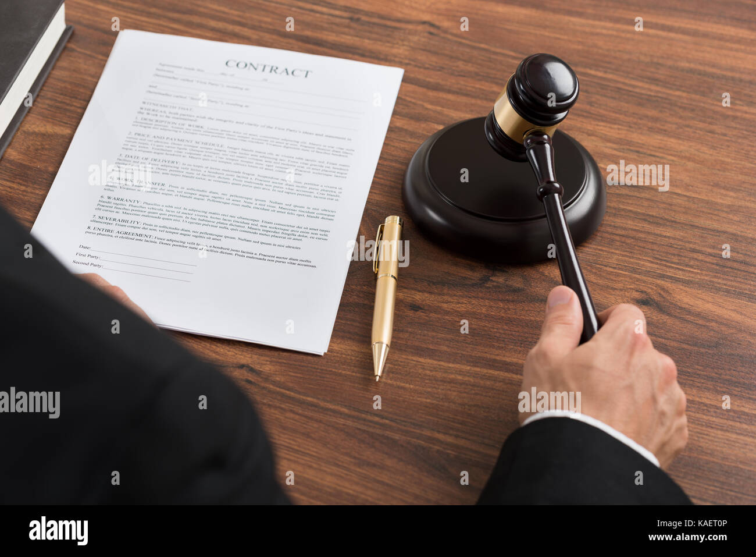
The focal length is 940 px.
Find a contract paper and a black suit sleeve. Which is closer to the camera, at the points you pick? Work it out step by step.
Contract paper: pixel (222, 184), depth ≈ 67.3 cm
Black suit sleeve: pixel (574, 468), depth ≈ 51.2 cm
Comparison: 51.2 < 67.3
Closer to the camera: black suit sleeve
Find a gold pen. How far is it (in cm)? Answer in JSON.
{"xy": [385, 289], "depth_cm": 61.1}
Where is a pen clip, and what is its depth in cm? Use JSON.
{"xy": [377, 244], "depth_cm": 63.7}
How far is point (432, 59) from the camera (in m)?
0.758
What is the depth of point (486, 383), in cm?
58.6
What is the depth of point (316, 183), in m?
0.674
